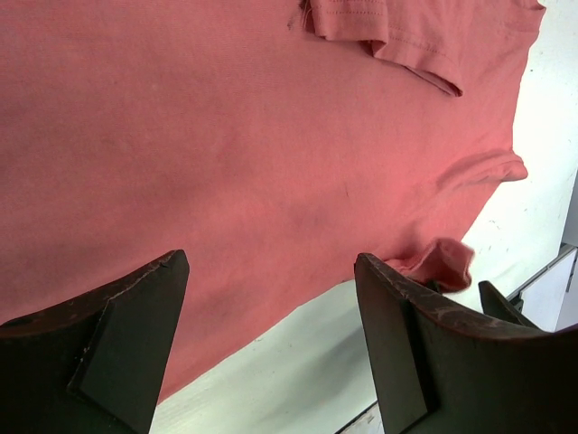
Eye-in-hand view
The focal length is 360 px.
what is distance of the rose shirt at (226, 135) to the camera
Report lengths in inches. About 7.5 in from the camera.
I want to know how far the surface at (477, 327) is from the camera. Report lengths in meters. It's about 0.070 m away.
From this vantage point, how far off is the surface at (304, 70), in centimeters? 20.6 cm or so.
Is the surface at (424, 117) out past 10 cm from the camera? yes
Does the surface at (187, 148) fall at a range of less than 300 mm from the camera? yes
